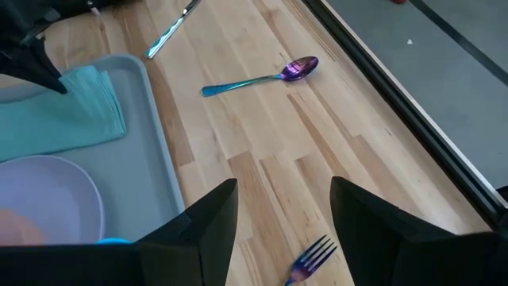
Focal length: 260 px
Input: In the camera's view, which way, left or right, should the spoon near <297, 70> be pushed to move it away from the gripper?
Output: right
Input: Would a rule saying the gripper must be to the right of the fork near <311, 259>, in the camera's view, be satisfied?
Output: no
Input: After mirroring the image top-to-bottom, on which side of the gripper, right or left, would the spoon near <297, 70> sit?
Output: right
